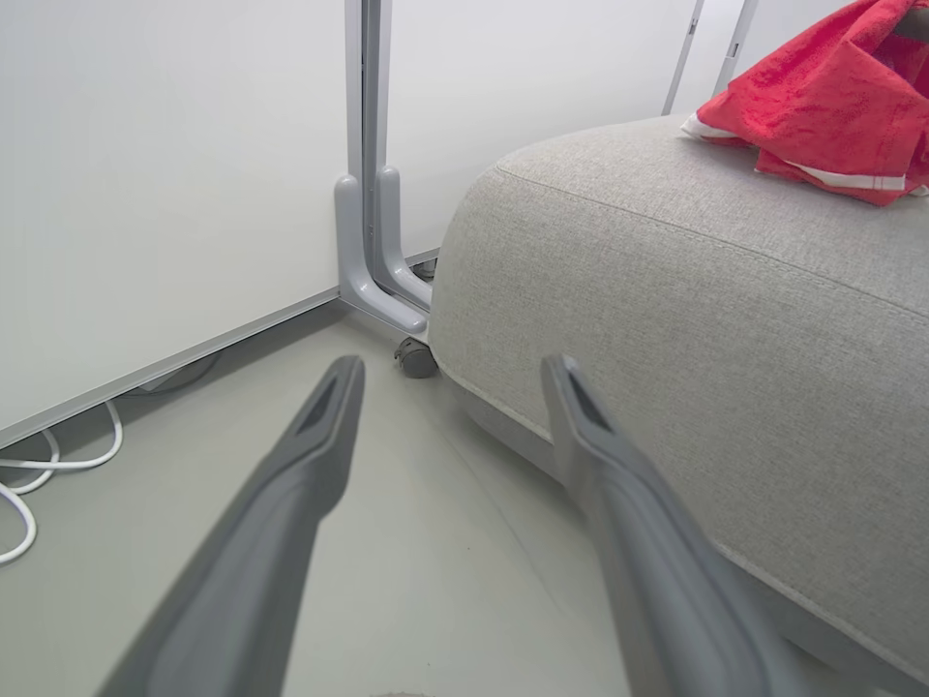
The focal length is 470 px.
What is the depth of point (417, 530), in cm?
48.5
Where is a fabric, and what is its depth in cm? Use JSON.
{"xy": [848, 114], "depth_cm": 29.8}
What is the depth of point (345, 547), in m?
0.463
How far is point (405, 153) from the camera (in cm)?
70.7
